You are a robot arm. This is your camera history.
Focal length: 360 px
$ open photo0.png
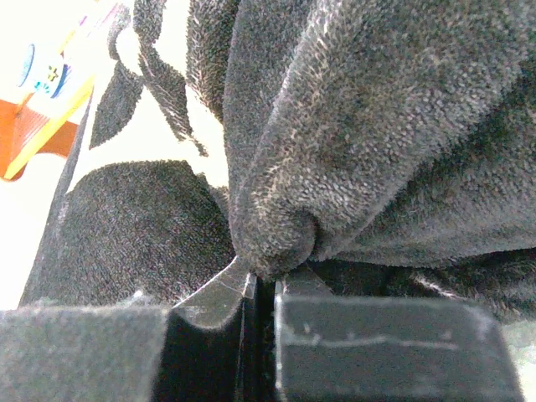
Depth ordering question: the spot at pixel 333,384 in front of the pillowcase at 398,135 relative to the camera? yes
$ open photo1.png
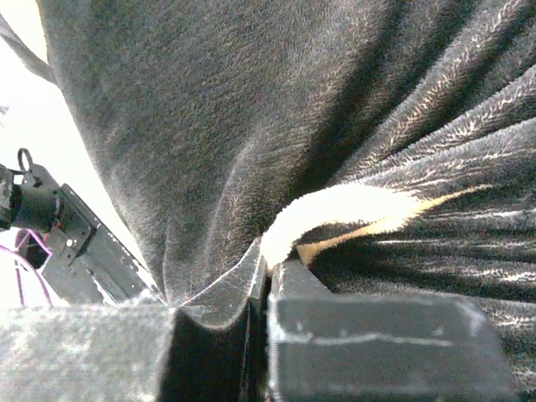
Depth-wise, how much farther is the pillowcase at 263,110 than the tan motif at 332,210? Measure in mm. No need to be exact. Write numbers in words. fifty-five millimetres
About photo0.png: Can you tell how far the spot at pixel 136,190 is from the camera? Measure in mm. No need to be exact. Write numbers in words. one hundred forty-six millimetres
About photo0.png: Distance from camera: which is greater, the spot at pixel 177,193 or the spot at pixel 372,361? the spot at pixel 177,193
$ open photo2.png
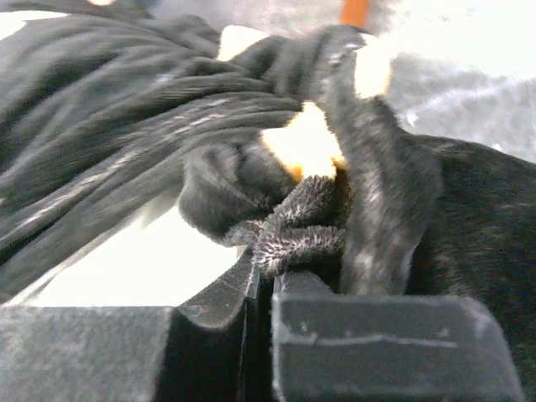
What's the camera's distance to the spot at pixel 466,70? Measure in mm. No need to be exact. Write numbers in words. three hundred twenty millimetres
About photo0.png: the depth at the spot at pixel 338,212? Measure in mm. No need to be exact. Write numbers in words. eighty-six millimetres
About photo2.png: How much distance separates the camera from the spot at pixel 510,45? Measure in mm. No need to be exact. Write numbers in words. three hundred eight millimetres
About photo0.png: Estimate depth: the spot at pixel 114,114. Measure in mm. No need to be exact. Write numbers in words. one hundred sixty-one millimetres
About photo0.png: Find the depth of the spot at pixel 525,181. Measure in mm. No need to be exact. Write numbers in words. seventy-four millimetres
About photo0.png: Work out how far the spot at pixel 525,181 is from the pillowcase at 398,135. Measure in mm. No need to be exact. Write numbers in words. twenty-nine millimetres
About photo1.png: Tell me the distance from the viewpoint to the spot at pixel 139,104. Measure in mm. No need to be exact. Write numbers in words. one hundred ninety-one millimetres
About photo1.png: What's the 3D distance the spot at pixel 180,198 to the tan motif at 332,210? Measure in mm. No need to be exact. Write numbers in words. one hundred three millimetres
